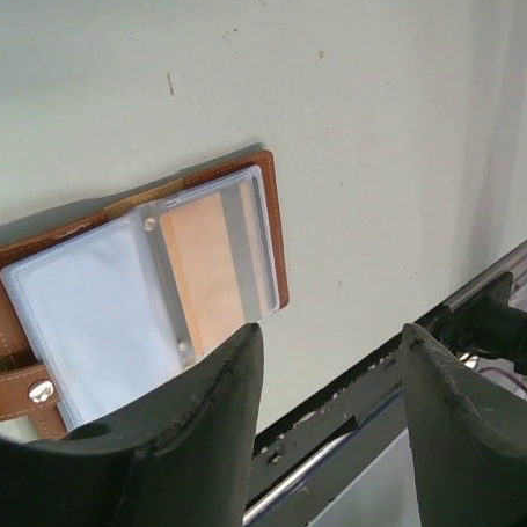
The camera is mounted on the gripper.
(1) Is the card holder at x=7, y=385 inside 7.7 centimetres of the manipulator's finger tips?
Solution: no
